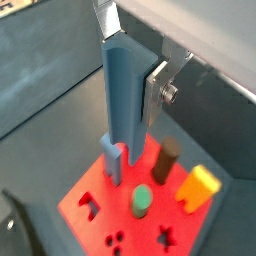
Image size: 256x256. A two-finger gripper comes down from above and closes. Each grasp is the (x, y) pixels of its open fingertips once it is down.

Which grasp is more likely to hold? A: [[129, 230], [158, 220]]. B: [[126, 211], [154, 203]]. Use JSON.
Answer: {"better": "B", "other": "slips"}

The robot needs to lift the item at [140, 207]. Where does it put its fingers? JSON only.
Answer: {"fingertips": [[127, 195], [153, 212]]}

